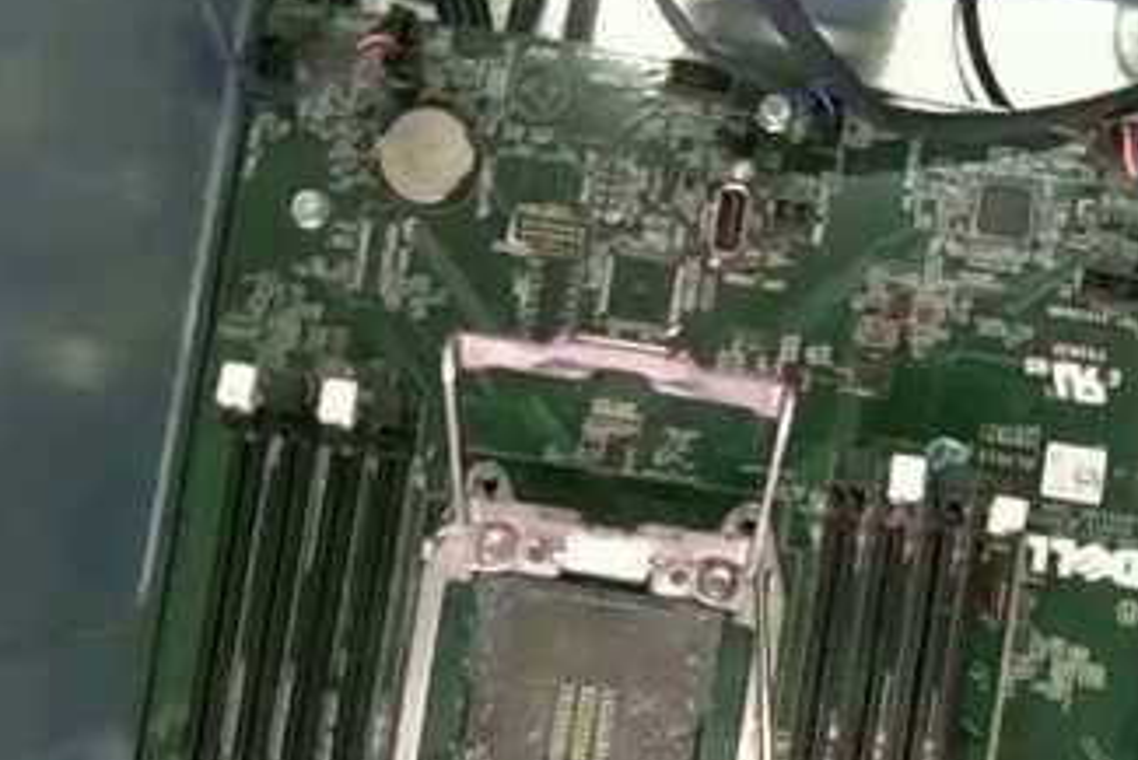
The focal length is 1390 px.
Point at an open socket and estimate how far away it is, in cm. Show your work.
Location: (590, 705)
Edges: (413, 640), (776, 662)
Size in the image = √((776 - 413)² + (662 - 640)²) = 364 px
Real size ≈ 7.6 cm
Depth = focal length × real size / size in the image = 1390 × 7.6 / 364 = 29.0 cm
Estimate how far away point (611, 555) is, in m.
0.285
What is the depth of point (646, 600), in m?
0.289
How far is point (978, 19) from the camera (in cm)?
30.5
